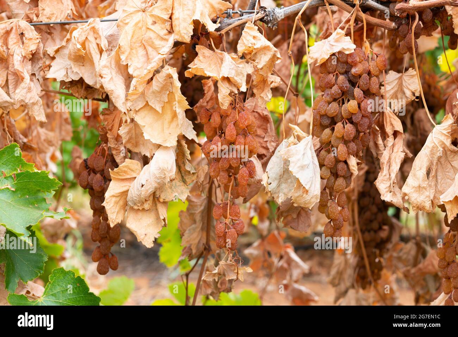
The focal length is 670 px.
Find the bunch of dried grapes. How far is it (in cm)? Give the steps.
Pixel: (344, 125)
Edges: (326, 235), (357, 48)
Size in pixels = √((357 − 326)² + (235 − 48)²) = 190 px
Physical size ≈ 21.5 cm
Depth = focal length × physical size / size in pixels = 670 × 21.5 / 190 = 75.8 cm
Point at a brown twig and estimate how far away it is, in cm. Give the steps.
Pixel: (207, 242)
Edges: (194, 305), (212, 181)
Size in pixels = √((212 − 194)² + (305 − 181)²) = 125 px
Physical size ≈ 18.3 cm
Depth = focal length × physical size / size in pixels = 670 × 18.3 / 125 = 98.1 cm
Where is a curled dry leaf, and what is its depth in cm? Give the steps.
Pixel: (391, 160)
Edges: (390, 201), (391, 111)
Size in pixels = √((391 − 390)² + (201 − 111)²) = 90 px
Physical size ≈ 10.7 cm
Depth = focal length × physical size / size in pixels = 670 × 10.7 / 90 = 79.7 cm
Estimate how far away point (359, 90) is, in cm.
75.5
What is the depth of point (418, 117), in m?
1.213
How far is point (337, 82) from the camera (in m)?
0.762
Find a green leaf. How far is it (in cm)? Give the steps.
Pixel: (61, 291)
Edges: (7, 297), (88, 289)
Size in pixels = √((88 − 7)² + (297 − 289)²) = 81 px
Physical size ≈ 9.8 cm
Depth = focal length × physical size / size in pixels = 670 × 9.8 / 81 = 81.1 cm
